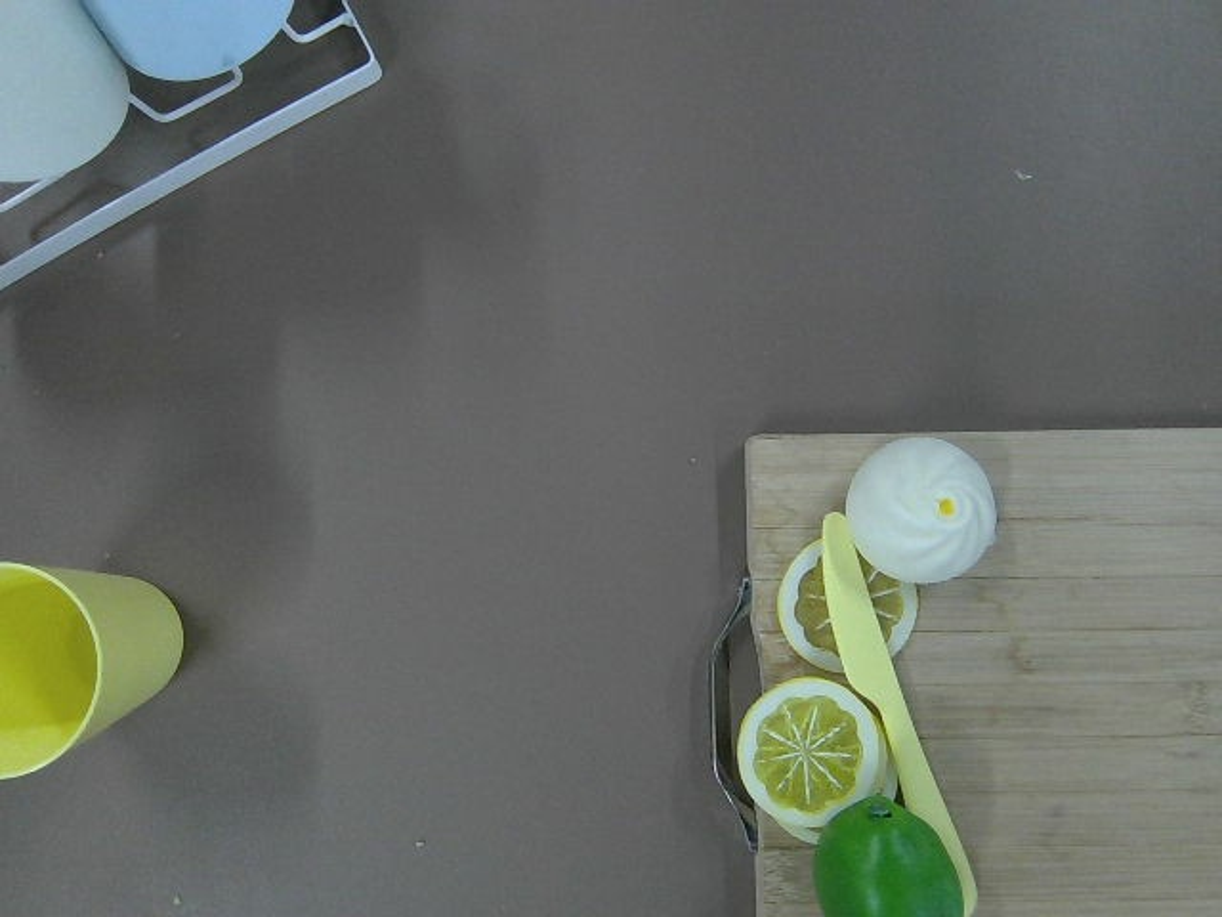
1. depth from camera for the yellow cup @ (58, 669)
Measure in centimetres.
38.3 cm
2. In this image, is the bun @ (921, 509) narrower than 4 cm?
nope
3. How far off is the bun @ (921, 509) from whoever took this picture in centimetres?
34.3 cm
